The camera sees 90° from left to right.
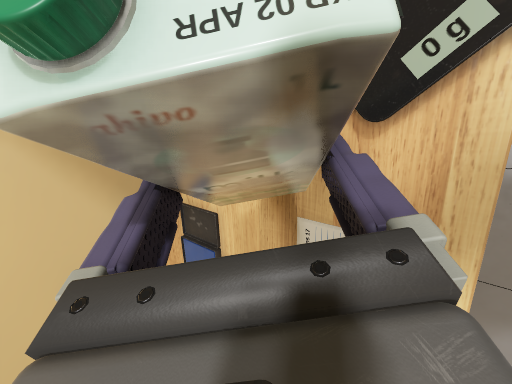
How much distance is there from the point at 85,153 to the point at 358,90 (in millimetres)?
79

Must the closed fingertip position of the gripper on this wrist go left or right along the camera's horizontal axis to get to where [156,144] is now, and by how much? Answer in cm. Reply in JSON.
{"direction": "left", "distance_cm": 2.5}

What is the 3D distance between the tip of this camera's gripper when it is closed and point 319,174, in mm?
193

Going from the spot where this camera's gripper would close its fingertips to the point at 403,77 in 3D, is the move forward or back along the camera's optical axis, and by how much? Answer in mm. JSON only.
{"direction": "forward", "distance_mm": 77}

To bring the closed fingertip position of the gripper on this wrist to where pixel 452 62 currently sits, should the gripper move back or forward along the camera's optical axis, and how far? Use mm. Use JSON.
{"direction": "forward", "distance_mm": 54}

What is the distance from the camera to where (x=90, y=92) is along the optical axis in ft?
0.169

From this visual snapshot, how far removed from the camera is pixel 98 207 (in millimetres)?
548

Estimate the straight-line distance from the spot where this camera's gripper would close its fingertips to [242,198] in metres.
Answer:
0.076

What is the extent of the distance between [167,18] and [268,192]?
172mm

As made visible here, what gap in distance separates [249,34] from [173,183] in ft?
0.313

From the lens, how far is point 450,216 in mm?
248

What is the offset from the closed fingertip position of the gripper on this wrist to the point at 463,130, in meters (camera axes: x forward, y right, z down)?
(0.074, 0.189, -0.041)

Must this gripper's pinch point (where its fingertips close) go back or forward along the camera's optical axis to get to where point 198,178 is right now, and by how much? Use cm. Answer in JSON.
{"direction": "back", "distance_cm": 2.4}

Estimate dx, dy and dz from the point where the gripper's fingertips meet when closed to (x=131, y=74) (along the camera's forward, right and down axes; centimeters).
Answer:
(-10.3, -1.9, -0.9)

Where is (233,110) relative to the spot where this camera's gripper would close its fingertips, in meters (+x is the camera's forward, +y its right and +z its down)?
(-0.086, 0.000, -0.008)

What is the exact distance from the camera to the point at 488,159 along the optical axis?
0.221 m

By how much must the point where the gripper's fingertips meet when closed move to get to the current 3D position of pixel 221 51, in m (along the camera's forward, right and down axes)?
(-0.104, -0.001, -0.013)

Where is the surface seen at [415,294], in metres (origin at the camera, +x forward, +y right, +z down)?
(0.051, 0.032, 0.021)

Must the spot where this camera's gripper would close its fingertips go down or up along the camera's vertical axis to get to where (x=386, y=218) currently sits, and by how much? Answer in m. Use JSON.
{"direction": "down", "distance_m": 0.022}

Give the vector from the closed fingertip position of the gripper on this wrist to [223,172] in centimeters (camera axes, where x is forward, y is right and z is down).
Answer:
(-2.9, -1.0, 0.4)
